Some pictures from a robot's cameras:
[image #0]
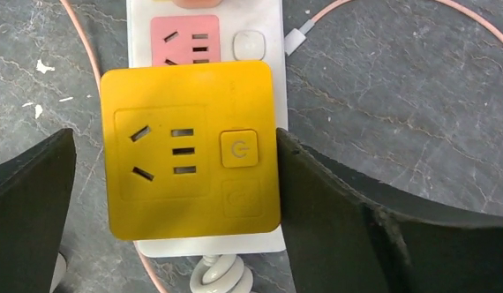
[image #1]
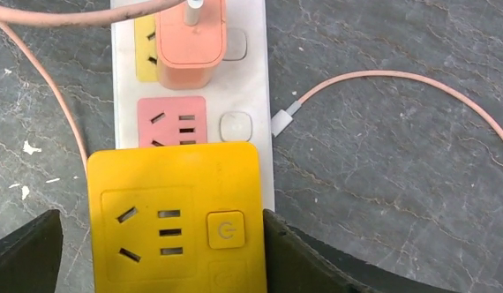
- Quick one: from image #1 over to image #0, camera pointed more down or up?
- Down
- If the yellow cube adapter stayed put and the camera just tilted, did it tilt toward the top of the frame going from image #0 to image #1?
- Yes
